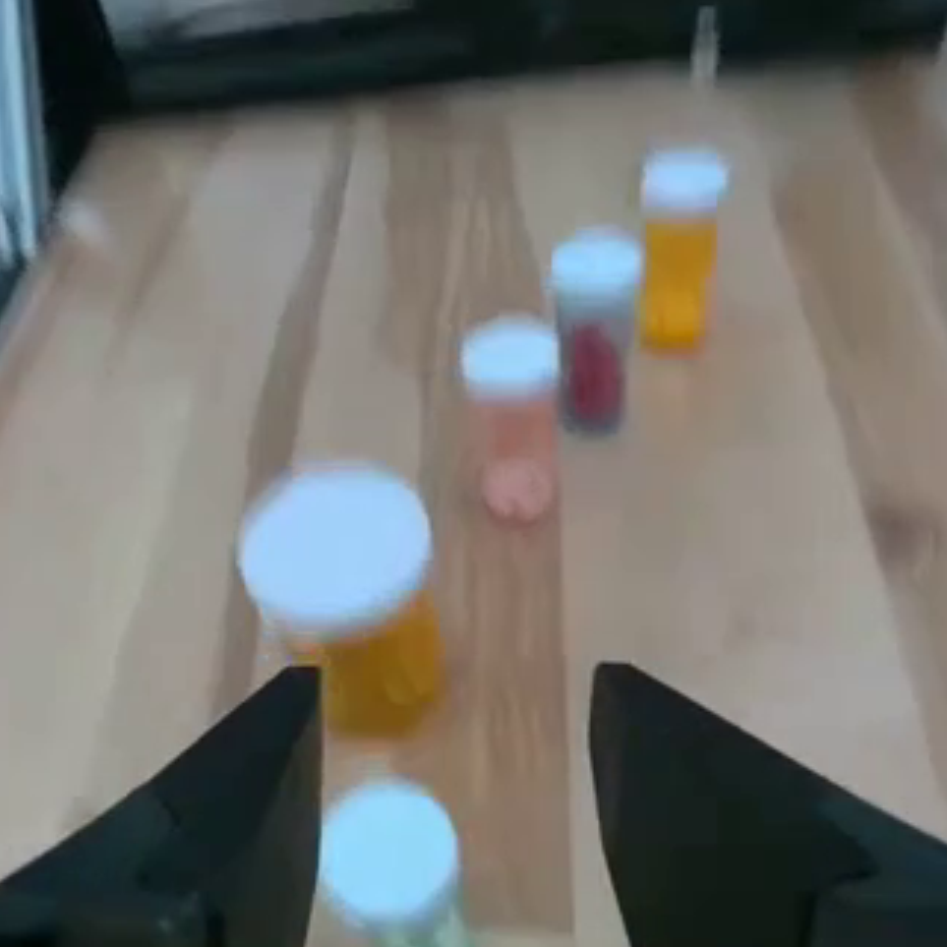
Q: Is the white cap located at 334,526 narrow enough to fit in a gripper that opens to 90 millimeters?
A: yes
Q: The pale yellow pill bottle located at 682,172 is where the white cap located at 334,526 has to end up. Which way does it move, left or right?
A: right
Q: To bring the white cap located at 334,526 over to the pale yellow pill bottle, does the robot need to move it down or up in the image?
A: up
